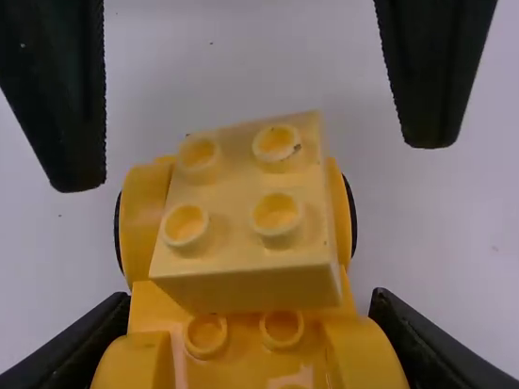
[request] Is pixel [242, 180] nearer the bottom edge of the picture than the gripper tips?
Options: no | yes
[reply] no
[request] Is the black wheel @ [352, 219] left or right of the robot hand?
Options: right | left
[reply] right
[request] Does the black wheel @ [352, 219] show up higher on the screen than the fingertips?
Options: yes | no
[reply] yes
